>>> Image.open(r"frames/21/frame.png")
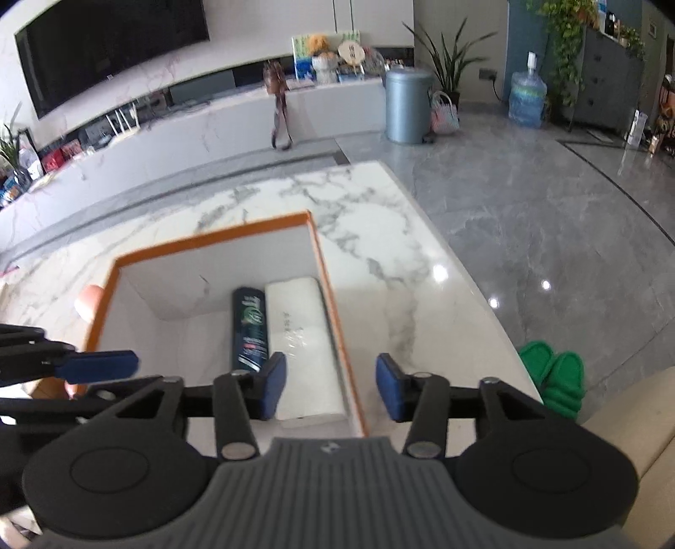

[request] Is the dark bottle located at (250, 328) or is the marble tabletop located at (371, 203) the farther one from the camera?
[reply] The marble tabletop
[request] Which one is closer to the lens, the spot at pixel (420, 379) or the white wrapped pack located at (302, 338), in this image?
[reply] The spot at pixel (420, 379)
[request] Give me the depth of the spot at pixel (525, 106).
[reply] 169.6 cm
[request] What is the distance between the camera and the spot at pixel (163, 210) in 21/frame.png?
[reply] 54.9 cm
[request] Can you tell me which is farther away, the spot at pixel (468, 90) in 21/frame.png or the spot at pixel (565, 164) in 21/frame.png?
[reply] The spot at pixel (468, 90) in 21/frame.png
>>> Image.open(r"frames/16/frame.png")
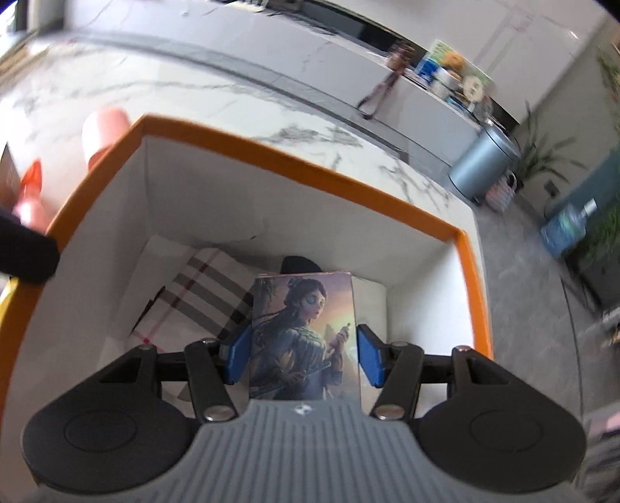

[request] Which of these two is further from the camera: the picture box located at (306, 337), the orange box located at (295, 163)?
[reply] The orange box
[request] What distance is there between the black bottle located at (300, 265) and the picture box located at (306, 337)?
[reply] 8.9 cm
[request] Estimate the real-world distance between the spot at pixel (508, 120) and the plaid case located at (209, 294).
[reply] 203.1 cm
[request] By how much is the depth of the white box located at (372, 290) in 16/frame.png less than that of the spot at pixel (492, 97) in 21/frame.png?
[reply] 162.1 cm
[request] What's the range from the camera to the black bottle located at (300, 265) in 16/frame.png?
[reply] 21.4 cm
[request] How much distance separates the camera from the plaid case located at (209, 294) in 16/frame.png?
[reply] 18.9 cm
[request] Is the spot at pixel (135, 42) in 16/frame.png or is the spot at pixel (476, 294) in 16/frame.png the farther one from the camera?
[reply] The spot at pixel (135, 42) in 16/frame.png
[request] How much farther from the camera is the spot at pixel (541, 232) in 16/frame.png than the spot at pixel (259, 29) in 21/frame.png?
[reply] 43.9 cm
